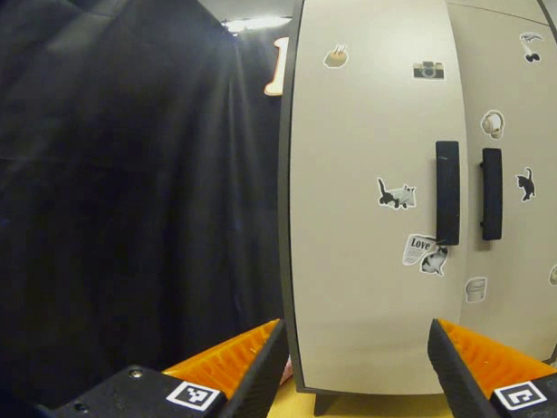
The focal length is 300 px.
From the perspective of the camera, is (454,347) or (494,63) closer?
(454,347)

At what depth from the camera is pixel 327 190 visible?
1.075 ft

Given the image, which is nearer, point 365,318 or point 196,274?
point 365,318

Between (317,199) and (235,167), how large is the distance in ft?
2.13

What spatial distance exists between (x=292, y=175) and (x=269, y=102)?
0.78m

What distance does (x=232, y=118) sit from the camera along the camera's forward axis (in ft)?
3.00

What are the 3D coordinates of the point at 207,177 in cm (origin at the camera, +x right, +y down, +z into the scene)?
(-20.3, -9.7, 80.1)

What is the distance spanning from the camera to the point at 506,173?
280 mm

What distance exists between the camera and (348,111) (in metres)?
0.32

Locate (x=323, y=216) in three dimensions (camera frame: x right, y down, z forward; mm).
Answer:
(52, 10, 331)

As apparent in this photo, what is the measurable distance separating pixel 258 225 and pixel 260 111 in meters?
0.46

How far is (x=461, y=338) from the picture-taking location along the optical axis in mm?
101

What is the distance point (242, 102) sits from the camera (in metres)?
0.94

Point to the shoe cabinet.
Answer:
(432, 175)

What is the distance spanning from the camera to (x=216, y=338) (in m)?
0.78

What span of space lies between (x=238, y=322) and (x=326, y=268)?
66.5cm

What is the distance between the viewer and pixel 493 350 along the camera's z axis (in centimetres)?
8.3

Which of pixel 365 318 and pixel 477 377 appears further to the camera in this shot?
pixel 365 318
